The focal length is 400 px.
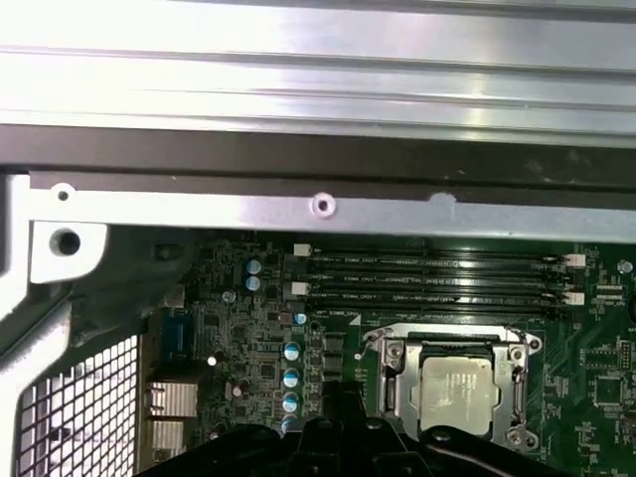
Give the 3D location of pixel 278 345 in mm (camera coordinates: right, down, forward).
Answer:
(-22, 58, 226)

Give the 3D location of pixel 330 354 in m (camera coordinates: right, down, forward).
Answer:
(0.008, 0.062, 0.223)

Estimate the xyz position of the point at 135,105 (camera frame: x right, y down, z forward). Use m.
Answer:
(-0.112, -0.085, 0.242)

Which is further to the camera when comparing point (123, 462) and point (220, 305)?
point (220, 305)

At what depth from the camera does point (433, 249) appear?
0.23 m

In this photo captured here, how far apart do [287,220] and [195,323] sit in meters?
0.17

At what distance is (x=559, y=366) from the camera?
0.745 feet

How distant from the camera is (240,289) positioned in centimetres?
22.6

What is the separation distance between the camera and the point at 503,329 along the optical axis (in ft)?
0.74

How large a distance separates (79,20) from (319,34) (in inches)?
5.83

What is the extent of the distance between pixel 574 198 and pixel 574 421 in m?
0.21

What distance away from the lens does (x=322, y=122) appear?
248mm

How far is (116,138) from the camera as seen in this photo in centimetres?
7.5

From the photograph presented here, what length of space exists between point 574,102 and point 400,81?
11.4 centimetres

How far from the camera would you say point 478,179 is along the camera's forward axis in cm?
7.5

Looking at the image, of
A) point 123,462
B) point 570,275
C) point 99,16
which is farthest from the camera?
point 99,16

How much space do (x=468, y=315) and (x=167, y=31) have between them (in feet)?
0.82

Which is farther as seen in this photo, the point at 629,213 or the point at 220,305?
the point at 220,305

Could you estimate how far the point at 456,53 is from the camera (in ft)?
0.81

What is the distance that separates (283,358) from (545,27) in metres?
0.26

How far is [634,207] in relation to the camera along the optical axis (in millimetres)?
76

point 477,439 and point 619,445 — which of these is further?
point 619,445

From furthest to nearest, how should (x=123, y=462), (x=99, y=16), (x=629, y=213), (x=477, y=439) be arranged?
(x=99, y=16) > (x=123, y=462) > (x=477, y=439) > (x=629, y=213)
